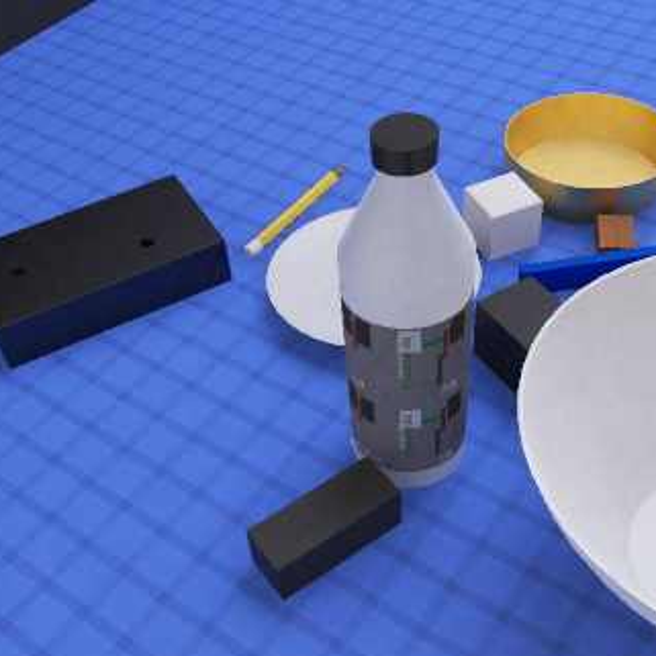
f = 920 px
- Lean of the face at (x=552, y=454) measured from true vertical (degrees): 29
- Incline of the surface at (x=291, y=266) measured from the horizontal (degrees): 29
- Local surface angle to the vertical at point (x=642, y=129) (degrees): 9
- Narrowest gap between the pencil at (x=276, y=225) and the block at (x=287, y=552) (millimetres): 223
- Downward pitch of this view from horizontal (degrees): 44
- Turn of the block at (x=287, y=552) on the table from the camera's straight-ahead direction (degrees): 59
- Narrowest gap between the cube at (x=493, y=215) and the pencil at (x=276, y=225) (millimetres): 114
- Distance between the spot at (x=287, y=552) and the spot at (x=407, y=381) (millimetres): 107
